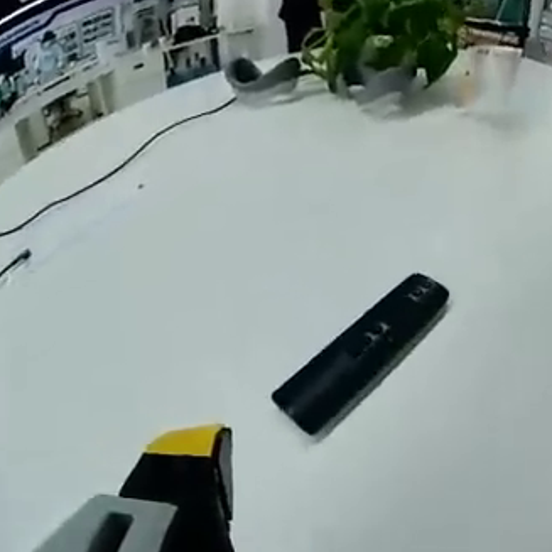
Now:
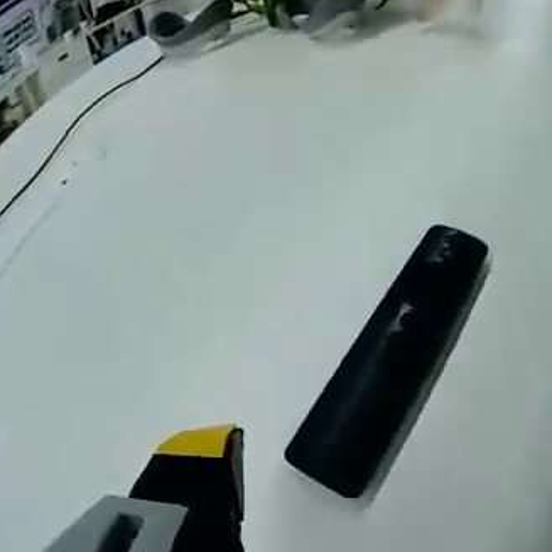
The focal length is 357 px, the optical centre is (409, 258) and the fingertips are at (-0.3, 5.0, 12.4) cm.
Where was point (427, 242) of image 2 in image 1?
[406, 284]
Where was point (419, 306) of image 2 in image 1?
[392, 326]
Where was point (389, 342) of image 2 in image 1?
[362, 343]
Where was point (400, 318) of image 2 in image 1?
[378, 331]
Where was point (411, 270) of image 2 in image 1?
[389, 301]
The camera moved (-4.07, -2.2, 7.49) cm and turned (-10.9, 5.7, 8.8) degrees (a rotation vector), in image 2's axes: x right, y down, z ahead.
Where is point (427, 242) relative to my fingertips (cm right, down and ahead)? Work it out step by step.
Same point in image 1: (406, 284)
Lens distortion: small
Without the rotation = (406, 284) rotated by (10.9, -5.7, -8.8) degrees = (369, 219)
Parallax in x = 369 - 427 = -58 px
Pixels from centre = 369 - 409 = -40 px
Depth = (focal length * move right - pixels from centre * move ahead) / parallax = (357 * (-4.07) - (-40) * 7.49) / (-58) = (-1452.99 - (-299.6)) / (-58) = -1153.39 / (-58) = 19.9 cm
Right of the camera = (x - centre x) * depth / focal length = (427 - 409) * 19.9 / 357 = 1.0 cm
Down from the camera = (y - centre y) * depth / focal length = (242 - 258) * 19.9 / 357 = -0.9 cm
Offset = (right, down, depth) - fingertips = (1.0, -0.9, 19.9) - (-0.3, 5.0, 12.4) = (1.3, -5.9, 7.5) cm
If I closed now, would that point be between the fingertips? no
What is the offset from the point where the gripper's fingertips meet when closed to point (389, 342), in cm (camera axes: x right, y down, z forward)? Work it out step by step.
Same point in image 1: (362, 343)
Lens distortion: small
Without the rotation = (362, 343) rotated by (10.9, -5.7, -8.8) degrees = (336, 283)
Parallax in y = 283 - 342 = -59 px
Pixels from centre = 283 - 258 = 25 px
Depth = (focal length * move down - pixels from centre * move ahead) / parallax = (357 * (-2.2) - 25 * 7.49) / (-59) = (-785.4 - 187.25) / (-59) = -972.65 / (-59) = 16.5 cm
Right of the camera = (x - centre x) * depth / focal length = (389 - 409) * 16.5 / 357 = -0.9 cm
Down from the camera = (y - centre y) * depth / focal length = (342 - 258) * 16.5 / 357 = 3.9 cm
Offset = (right, down, depth) - fingertips = (-0.9, 3.9, 16.5) - (-0.3, 5.0, 12.4) = (-0.6, -1.1, 4.1) cm
If I closed now, would that point be between the fingertips? no
